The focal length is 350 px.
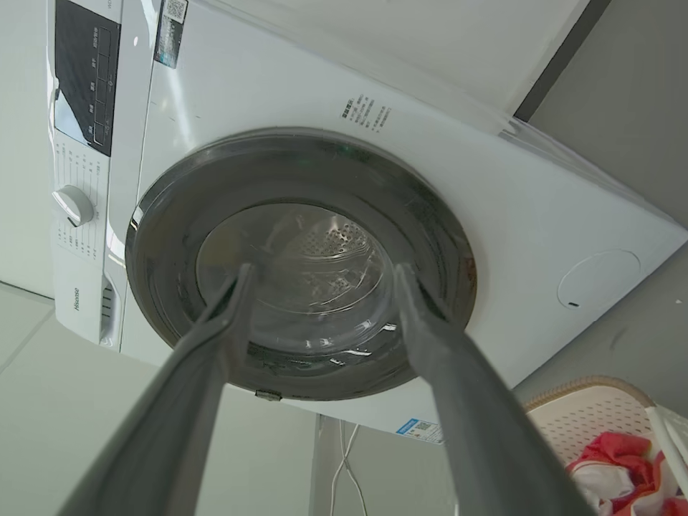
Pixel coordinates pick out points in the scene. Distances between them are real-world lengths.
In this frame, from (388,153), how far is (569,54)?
0.779 m

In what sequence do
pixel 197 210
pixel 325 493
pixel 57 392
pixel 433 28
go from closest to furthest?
pixel 197 210 → pixel 433 28 → pixel 57 392 → pixel 325 493

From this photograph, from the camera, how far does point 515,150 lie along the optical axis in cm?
41.0

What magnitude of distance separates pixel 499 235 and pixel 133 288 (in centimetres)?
52.1

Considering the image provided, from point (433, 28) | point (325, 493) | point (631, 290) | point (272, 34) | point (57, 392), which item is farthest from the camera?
point (325, 493)

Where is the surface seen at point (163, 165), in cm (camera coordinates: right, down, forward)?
(-22.6, -11.5, 42.2)

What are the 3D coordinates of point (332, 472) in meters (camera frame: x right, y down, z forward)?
(-0.050, 0.849, 1.391)

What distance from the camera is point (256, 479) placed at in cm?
128.9

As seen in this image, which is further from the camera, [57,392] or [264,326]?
[57,392]

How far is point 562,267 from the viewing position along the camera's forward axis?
0.515 metres

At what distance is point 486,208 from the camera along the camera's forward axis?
0.455 metres

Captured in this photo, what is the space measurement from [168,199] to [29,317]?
1.411m

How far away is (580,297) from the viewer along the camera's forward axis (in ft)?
1.812

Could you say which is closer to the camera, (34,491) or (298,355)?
(298,355)

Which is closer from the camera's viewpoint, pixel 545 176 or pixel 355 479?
pixel 545 176

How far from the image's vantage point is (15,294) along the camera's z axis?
4.406ft

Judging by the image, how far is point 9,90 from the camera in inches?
36.48

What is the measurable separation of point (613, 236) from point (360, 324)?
1.285 ft

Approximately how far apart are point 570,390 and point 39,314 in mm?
1746

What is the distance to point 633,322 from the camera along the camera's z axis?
56.0 cm

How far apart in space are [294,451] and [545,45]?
156.4cm

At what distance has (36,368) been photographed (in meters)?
1.171

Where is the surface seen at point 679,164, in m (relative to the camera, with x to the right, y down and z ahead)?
(0.530, -0.148, 0.570)
